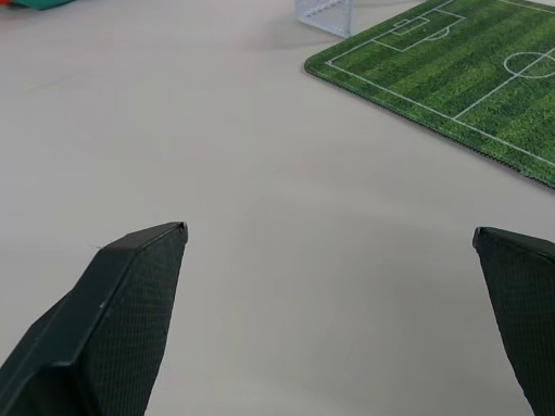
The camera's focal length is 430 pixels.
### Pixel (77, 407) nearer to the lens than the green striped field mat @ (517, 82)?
yes

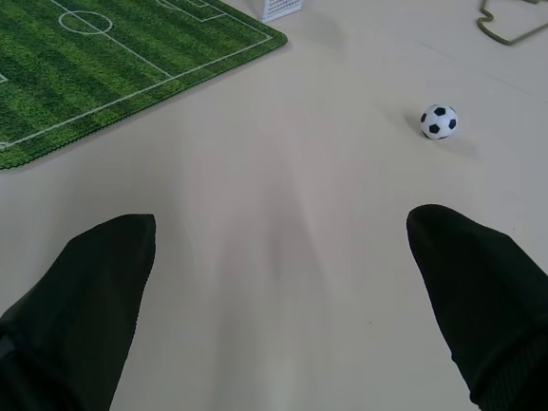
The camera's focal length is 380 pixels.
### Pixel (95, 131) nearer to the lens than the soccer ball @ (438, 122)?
yes

